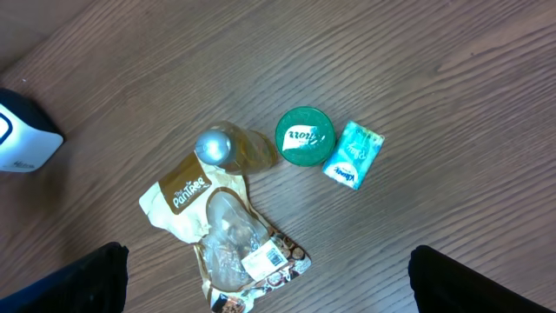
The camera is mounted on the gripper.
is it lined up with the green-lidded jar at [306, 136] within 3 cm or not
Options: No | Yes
No
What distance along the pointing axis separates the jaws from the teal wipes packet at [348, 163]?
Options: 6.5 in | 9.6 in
9.6 in
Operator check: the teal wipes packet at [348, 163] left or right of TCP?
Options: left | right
right
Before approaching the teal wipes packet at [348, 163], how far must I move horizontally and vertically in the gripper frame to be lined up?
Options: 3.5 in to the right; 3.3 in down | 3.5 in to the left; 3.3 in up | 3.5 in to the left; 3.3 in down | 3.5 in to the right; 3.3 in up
3.5 in to the right; 3.3 in down
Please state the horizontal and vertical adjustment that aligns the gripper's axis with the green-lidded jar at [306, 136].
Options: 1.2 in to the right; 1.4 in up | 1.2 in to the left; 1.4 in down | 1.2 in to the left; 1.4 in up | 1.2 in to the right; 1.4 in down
1.2 in to the right; 1.4 in down
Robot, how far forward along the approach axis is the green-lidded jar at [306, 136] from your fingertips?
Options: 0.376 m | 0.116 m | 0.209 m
0.209 m
